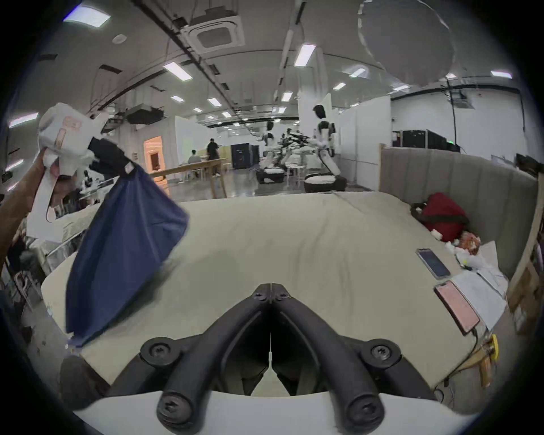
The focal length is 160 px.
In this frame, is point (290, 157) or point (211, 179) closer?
point (211, 179)

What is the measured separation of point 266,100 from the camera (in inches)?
264.88

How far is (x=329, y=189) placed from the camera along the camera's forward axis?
7.891 ft

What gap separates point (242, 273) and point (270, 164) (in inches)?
158.05

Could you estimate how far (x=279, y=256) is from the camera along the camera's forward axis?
0.444 metres

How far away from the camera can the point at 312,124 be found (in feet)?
16.705

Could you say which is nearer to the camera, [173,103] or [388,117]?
[388,117]

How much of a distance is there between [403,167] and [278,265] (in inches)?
37.62

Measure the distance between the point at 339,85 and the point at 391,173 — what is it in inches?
311.53

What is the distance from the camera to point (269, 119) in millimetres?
7182

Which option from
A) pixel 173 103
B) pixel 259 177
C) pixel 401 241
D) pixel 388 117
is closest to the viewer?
pixel 401 241

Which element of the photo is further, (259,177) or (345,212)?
(259,177)

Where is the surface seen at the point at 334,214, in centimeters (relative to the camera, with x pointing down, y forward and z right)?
(-1.5, 70.4, 28.8)

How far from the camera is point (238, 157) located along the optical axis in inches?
285.81

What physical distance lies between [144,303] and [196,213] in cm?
65.6

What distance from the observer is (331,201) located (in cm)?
89.4

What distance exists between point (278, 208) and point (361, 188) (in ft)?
9.309

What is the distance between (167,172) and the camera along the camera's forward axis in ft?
5.679

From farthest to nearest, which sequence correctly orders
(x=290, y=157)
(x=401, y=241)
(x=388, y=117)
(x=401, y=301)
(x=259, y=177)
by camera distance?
1. (x=290, y=157)
2. (x=259, y=177)
3. (x=388, y=117)
4. (x=401, y=241)
5. (x=401, y=301)

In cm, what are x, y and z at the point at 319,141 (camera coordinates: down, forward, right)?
(-113.4, 216.7, 71.0)

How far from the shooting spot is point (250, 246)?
50.0 centimetres

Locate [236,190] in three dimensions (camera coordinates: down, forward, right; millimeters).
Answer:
(-638, 3710, -843)

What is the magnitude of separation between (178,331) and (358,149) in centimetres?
364.8
